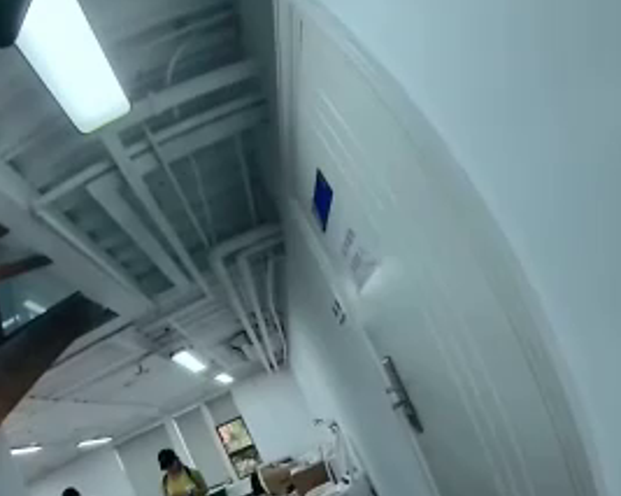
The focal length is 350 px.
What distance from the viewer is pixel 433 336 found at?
3.309 ft

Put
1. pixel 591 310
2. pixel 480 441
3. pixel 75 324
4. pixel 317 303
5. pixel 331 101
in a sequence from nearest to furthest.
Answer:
pixel 591 310, pixel 480 441, pixel 331 101, pixel 75 324, pixel 317 303

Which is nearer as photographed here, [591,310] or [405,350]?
[591,310]

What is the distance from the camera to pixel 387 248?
113.2 cm

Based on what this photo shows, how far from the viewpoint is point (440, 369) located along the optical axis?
1.017 metres

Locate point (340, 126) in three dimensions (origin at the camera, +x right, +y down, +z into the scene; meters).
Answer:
(0.092, -0.369, 1.134)

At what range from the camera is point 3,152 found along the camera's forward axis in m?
1.377

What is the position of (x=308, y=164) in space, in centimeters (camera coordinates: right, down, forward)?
(-0.8, -34.8, 154.4)

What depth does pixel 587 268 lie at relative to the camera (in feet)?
1.574

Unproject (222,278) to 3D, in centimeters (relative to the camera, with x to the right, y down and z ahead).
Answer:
(-70.7, 22.1, 282.9)

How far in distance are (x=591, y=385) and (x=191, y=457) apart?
4559mm

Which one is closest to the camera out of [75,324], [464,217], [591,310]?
[591,310]

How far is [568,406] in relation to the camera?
1.789 ft

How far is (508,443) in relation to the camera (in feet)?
2.456

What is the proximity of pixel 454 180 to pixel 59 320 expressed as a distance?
6.433 ft

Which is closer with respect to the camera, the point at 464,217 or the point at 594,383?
the point at 594,383

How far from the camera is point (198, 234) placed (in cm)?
249.9

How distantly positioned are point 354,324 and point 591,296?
130.7 centimetres

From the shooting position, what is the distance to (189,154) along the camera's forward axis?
77.35 inches

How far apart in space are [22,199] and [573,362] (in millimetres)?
2006

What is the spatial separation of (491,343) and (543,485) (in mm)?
369

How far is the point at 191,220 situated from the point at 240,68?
44.11 inches

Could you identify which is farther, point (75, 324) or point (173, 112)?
point (75, 324)
